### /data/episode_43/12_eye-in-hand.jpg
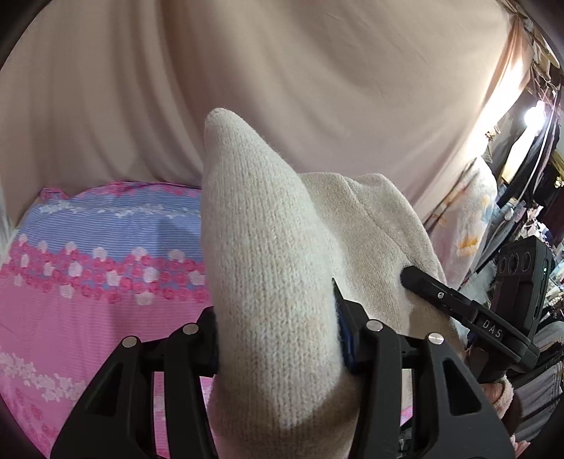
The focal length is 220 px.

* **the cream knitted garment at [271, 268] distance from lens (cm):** 7.6
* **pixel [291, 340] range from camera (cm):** 6.6
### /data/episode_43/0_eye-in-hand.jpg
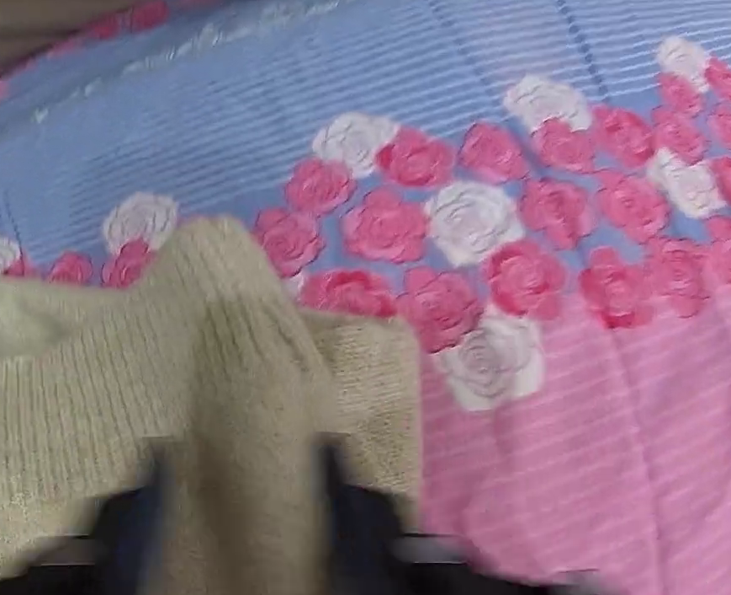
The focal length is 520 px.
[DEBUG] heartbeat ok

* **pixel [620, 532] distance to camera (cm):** 13.2
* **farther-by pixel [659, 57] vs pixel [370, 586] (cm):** 14.3
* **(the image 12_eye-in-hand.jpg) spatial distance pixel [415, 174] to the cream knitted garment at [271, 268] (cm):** 71.3
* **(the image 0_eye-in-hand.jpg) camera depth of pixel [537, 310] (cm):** 17.0
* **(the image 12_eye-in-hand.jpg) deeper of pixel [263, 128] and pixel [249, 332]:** pixel [263, 128]
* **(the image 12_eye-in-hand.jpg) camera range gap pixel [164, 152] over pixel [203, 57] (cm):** 18.4
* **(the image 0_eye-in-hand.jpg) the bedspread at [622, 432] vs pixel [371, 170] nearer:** bedspread at [622, 432]
